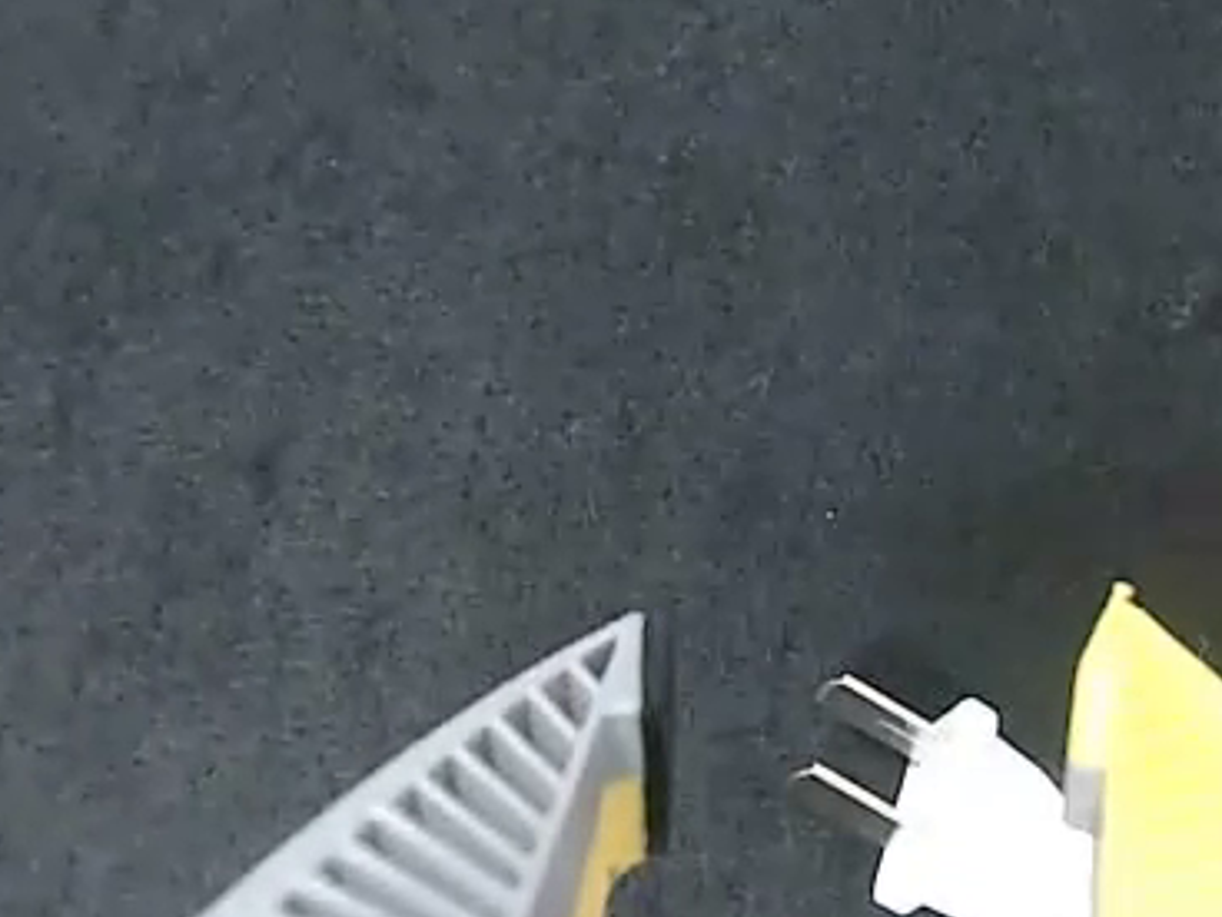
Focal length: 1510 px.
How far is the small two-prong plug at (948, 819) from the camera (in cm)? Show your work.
Actual span ≈ 2.3 cm
Edge pixels: (931, 908), (971, 699)
Span in the image = √((971 - 931)² + (908 - 699)²) = 213 px
Depth = focal length · actual span / span in the image = 1510 · 2.3 / 213 = 16.3 cm
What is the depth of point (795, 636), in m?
0.180
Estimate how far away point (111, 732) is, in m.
0.183
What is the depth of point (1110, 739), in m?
0.103
